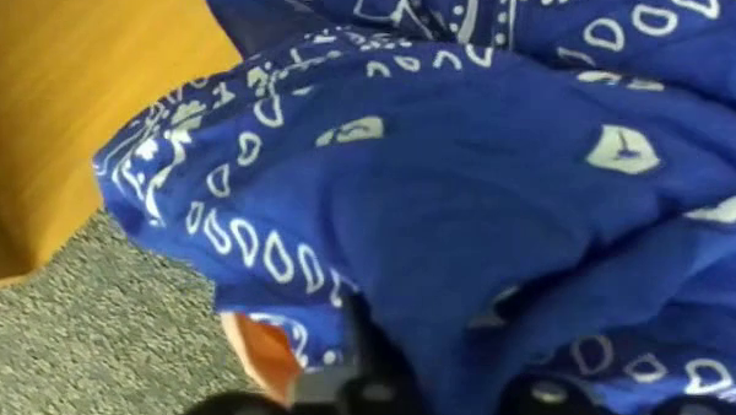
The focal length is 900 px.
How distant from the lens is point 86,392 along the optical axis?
0.99m

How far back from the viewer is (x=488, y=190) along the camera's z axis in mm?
157

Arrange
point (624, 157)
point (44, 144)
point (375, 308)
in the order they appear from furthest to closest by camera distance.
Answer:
point (44, 144), point (624, 157), point (375, 308)

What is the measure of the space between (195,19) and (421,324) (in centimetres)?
89.2

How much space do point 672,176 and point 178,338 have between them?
0.89 m

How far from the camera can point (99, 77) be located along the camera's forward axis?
972 millimetres

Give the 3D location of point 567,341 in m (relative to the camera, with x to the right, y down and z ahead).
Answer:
(0.031, 0.021, 0.147)

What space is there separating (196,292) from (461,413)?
88.8 cm

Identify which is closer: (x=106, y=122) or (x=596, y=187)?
(x=596, y=187)

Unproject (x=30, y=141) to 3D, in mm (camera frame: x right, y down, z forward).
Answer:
(-376, -74, 964)

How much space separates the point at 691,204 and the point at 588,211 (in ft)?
0.07

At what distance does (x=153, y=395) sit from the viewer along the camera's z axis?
1.00m

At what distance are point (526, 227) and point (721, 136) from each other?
0.04m

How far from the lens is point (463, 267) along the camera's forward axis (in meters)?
0.15

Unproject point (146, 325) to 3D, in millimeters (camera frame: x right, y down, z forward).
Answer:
(-252, 135, 996)

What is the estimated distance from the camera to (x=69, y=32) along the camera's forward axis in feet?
3.18

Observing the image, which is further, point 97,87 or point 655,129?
point 97,87

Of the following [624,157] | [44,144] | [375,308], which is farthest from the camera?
[44,144]

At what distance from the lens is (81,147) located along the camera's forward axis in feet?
3.18

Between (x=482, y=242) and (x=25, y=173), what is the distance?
90.6 centimetres

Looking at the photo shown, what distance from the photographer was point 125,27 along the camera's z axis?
3.193 ft

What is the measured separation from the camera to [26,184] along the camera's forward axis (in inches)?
37.89

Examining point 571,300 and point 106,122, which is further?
point 106,122
